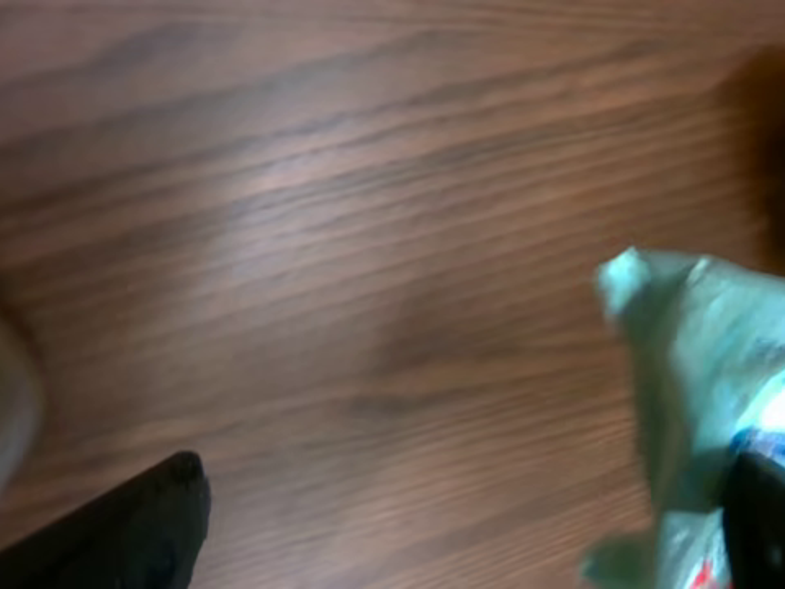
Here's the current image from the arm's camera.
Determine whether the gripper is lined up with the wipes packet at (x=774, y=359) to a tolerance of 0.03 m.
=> No.
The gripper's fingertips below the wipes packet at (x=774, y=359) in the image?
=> Yes.
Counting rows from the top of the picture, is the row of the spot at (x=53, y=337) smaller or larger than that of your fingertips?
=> Smaller.
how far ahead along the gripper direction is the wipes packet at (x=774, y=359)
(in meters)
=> 0.006 m.
